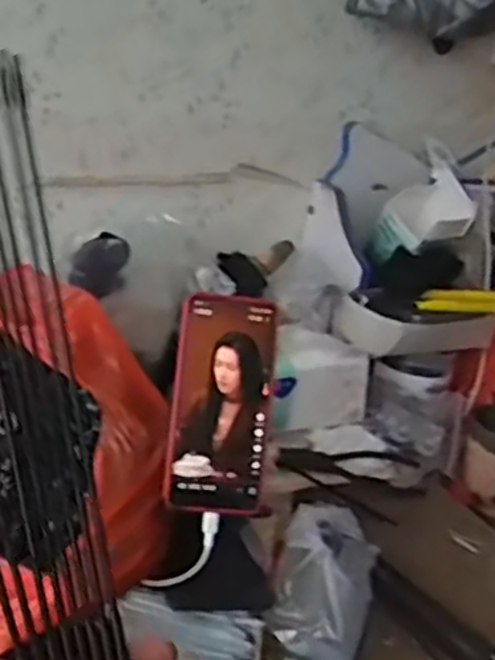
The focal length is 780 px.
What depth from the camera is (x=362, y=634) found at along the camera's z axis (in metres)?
0.660

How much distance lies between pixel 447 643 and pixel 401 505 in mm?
183

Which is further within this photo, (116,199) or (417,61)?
(417,61)

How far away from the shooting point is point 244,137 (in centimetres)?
96.3

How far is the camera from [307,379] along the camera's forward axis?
2.838ft

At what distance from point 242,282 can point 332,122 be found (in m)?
0.295

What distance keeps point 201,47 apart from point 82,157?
188 mm

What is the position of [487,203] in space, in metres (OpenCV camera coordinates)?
(0.321, -0.171, 1.058)

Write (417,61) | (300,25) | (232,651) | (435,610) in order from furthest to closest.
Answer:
(417,61) > (300,25) > (435,610) > (232,651)

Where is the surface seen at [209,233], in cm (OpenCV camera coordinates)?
(-4.9, -12.5, 98.9)

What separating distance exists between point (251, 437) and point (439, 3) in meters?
0.577

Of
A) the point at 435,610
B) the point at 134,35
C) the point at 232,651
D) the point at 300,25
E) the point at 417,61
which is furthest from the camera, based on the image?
the point at 417,61

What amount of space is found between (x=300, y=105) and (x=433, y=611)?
23.65 inches

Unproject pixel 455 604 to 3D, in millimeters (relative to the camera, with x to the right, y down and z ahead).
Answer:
(182, 239, 727)

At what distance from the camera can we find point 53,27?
78.4 cm

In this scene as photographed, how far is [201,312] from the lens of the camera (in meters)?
0.611

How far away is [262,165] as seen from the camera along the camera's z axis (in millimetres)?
995

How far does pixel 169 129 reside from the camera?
901 millimetres

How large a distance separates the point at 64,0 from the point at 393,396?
22.47 inches

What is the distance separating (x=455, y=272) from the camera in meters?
1.081

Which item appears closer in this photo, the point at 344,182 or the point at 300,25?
the point at 300,25

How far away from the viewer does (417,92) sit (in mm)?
1051

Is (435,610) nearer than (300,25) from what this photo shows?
Yes
